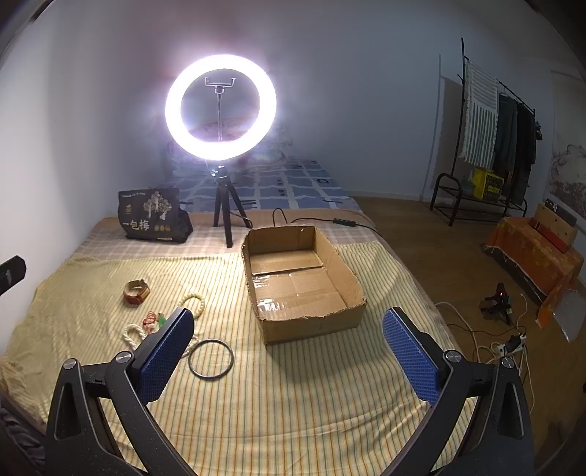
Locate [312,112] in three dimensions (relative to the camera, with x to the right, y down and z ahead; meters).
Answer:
(0.192, -1.015, 1.535)

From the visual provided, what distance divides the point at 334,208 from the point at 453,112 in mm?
1969

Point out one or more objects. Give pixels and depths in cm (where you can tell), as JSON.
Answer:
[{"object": "clothes rack", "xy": [491, 147]}, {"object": "box", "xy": [304, 282], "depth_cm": 44.2}, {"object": "bangle", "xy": [211, 359]}]

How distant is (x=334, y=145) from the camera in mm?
1694

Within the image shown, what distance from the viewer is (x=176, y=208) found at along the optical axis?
0.528 meters

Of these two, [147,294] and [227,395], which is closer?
[227,395]

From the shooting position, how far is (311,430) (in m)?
0.206

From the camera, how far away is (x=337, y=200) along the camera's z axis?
913 mm

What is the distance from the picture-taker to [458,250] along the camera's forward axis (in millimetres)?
1199

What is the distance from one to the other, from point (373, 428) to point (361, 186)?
1.934 meters

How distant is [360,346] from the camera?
31.6cm

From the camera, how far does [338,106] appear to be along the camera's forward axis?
1.511m

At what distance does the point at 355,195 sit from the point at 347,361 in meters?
1.830

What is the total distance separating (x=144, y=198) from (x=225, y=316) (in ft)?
1.382

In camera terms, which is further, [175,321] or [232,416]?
[232,416]

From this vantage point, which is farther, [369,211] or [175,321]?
[369,211]

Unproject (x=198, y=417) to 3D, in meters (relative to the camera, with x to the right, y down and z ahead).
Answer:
(-0.115, 0.224, 0.209)

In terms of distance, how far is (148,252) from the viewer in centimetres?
51.5
